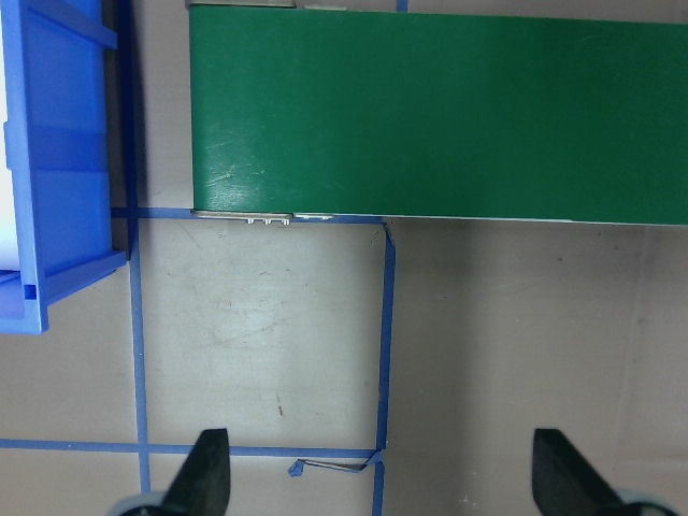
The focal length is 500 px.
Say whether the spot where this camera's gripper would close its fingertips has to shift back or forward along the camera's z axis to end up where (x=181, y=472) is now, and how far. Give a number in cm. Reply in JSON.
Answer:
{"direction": "back", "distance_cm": 4.1}

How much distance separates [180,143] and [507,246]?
31.6 centimetres

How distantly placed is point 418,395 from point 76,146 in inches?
14.79

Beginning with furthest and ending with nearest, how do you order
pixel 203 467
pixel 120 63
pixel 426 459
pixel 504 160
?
pixel 426 459 → pixel 120 63 → pixel 504 160 → pixel 203 467

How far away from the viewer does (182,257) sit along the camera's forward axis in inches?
18.43

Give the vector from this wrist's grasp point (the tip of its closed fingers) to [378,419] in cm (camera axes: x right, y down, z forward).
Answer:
(2.0, 10.2, 33.9)

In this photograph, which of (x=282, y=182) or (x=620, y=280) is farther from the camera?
(x=620, y=280)

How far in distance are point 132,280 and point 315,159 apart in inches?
8.68

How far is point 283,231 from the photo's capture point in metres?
0.464

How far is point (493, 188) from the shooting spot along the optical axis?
1.277 ft

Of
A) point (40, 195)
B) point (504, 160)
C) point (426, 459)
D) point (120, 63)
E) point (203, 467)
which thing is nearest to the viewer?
point (203, 467)

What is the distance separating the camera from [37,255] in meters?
0.330

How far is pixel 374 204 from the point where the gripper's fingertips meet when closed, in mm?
252

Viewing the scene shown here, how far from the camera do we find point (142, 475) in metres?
0.509

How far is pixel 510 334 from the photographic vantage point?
48.4cm

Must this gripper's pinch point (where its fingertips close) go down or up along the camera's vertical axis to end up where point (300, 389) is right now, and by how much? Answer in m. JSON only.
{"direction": "down", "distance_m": 0.071}

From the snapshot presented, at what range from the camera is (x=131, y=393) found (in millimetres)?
493

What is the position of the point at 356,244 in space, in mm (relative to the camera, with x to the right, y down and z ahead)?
(9, -15, 467)

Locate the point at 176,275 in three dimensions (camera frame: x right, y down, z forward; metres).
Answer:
(-0.161, 0.015, 0.471)

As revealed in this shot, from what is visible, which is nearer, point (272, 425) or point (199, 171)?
point (199, 171)

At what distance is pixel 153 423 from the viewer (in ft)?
1.636

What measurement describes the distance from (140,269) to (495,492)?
42.0 centimetres

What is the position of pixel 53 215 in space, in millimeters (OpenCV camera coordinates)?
(-214, -32, 363)

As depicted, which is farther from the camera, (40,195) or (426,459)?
(426,459)

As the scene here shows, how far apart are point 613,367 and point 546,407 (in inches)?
3.00

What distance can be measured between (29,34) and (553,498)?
0.383 meters

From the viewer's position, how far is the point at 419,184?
389 millimetres
